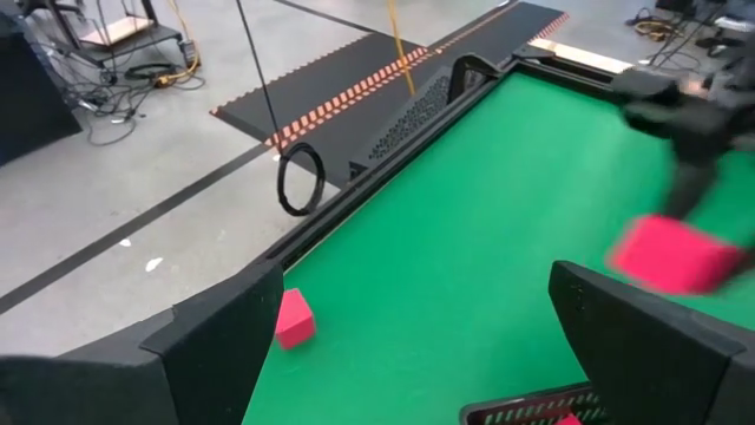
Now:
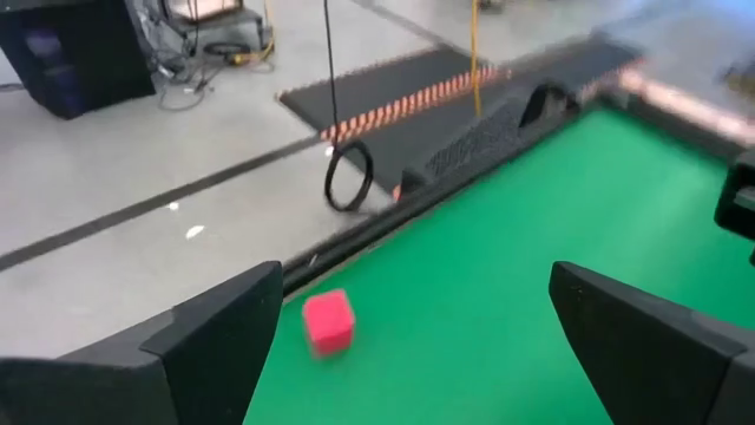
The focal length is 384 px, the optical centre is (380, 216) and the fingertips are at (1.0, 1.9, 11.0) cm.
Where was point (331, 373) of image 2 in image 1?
[298, 362]
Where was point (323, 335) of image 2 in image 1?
[284, 332]
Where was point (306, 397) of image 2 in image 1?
[278, 391]
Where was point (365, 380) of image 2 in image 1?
[332, 364]
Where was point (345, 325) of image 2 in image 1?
[303, 320]
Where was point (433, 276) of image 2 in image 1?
[384, 257]
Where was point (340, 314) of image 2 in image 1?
[297, 311]
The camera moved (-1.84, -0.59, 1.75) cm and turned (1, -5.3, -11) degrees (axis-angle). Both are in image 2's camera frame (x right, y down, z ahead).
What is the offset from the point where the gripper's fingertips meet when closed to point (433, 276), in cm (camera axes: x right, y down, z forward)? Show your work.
In image 1: (384, 257)
Lens distortion: small
Corrected for the turn = (384, 257) rotated by (-1, 5.3, 11) degrees = (411, 267)
Parallax in x = 411 - 433 = -22 px
Pixels from centre = 411 - 380 = 31 px
Depth = (focal length * move right - pixels from centre * move ahead) / parallax = (384 * (-1.84) - 31 * 1.75) / (-22) = (-706.56 - 54.25) / (-22) = -760.81 / (-22) = 34.6 cm
Right of the camera = (x - centre x) * depth / focal length = (433 - 380) * 34.6 / 384 = 4.8 cm
Down from the camera = (y - centre y) * depth / focal length = (276 - 216) * 34.6 / 384 = 5.4 cm
From the fingertips = (right, down, depth) - fingertips = (4.8, 5.4, 34.6) - (1.0, 1.9, 11.0) = (3.8, 3.5, 23.6) cm
If I closed now, would that point be between the fingertips? no
